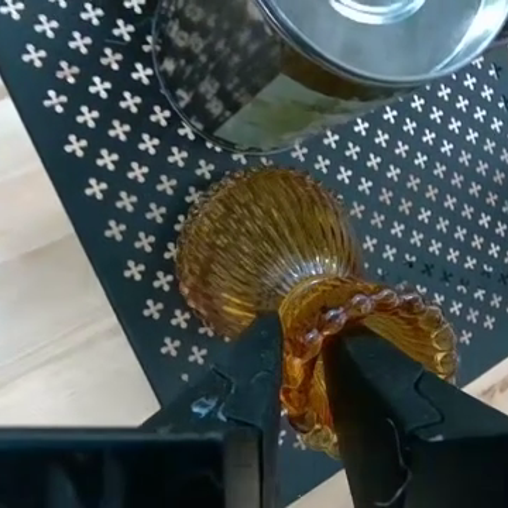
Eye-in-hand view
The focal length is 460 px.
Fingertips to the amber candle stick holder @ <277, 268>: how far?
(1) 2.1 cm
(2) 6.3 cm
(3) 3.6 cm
(1) 2.1 cm
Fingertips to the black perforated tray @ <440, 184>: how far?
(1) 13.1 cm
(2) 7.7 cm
(1) 13.1 cm
